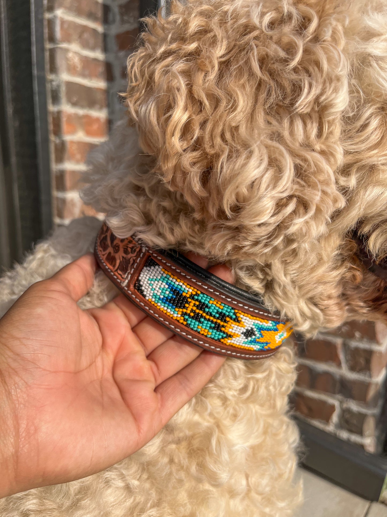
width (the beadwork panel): 0.9 inches
